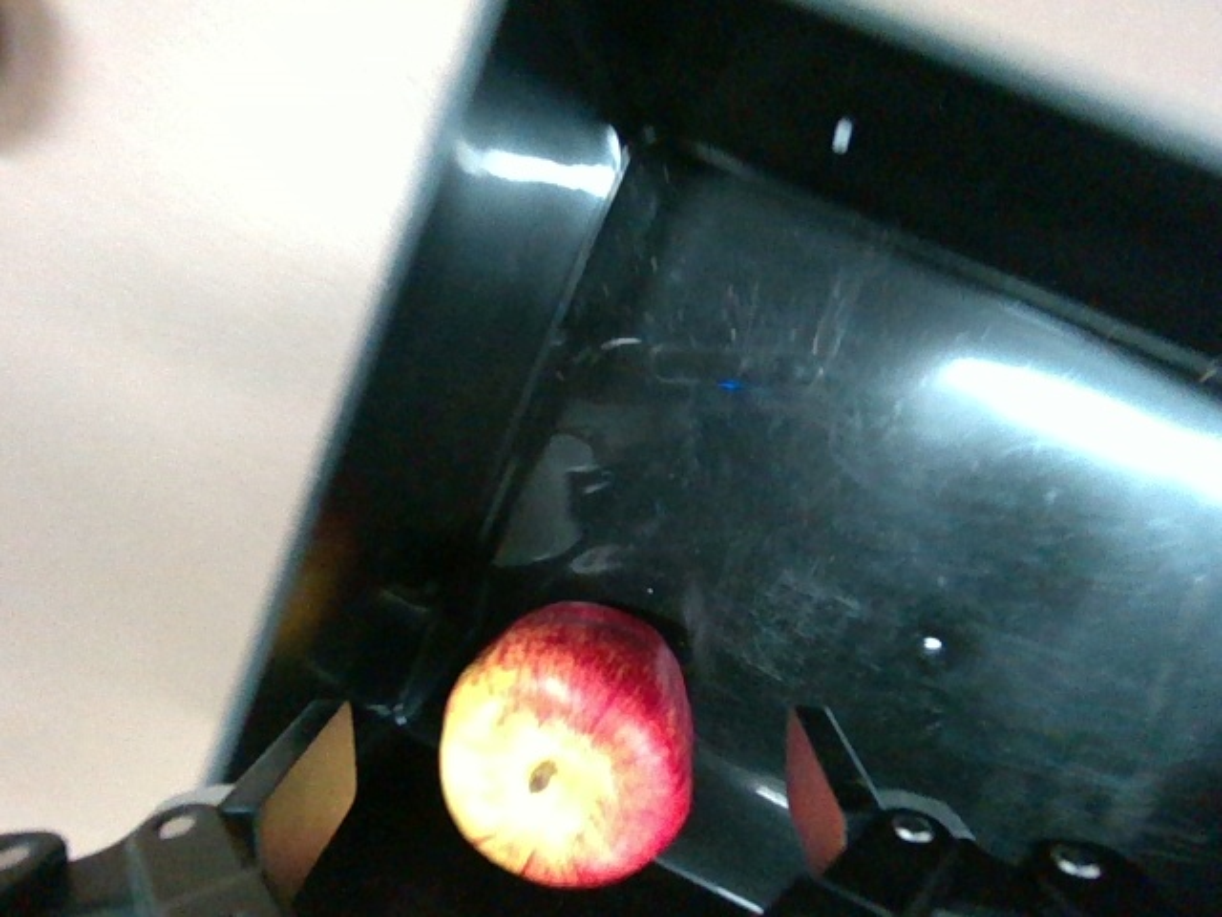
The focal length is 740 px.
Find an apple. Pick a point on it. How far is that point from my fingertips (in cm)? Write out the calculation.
Where the fingertips would meet: pixel (570, 746), depth ≈ 16.4 cm
Apple: pixel (566, 726), depth ≈ 18.4 cm
Forward = object depth - fingertip depth = 18.4 - 16.4 = 2.0 cm
Right of the fingertips ≈ -0.2 cm
Down from the fingertips ≈ 0.2 cm
Total distance = √(forward² + right² + down²) = √(2.0² + (-0.2)² + 0.2²) = 2.0 cm
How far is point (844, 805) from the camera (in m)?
0.115
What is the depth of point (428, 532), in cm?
21.4
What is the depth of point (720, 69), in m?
0.164
